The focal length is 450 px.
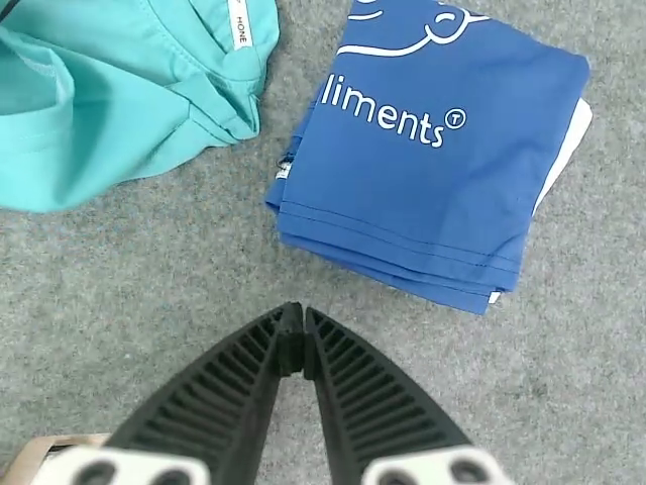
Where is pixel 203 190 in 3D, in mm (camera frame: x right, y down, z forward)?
(-77, -31, 270)

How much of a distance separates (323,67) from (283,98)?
0.034 metres

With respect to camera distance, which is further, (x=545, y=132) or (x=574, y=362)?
(x=574, y=362)

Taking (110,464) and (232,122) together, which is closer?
(110,464)

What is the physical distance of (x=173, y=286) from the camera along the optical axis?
0.265 m

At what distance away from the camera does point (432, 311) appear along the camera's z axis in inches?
12.26

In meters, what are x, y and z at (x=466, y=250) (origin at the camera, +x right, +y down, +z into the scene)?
(0.077, 0.004, 0.262)

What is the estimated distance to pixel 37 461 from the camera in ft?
0.811

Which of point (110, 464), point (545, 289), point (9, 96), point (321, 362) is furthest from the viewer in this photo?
point (545, 289)

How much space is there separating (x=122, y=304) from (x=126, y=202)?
0.058m

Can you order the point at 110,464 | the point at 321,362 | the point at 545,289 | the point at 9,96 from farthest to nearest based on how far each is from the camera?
the point at 545,289, the point at 9,96, the point at 321,362, the point at 110,464

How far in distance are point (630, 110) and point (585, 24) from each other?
0.246 feet

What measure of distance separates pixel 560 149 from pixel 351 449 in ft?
0.795

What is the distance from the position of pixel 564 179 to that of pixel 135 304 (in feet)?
1.008

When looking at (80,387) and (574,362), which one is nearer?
(80,387)

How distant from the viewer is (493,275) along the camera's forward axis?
0.864 feet

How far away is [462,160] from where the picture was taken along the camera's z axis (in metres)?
0.268

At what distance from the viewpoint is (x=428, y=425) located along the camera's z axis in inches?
3.45

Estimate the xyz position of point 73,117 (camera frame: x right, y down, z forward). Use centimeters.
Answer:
(-13.3, -6.4, 23.3)

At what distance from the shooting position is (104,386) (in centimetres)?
25.5

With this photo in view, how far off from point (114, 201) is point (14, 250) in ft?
0.185

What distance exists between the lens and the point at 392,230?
10.04 inches

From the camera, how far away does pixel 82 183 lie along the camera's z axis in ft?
0.778
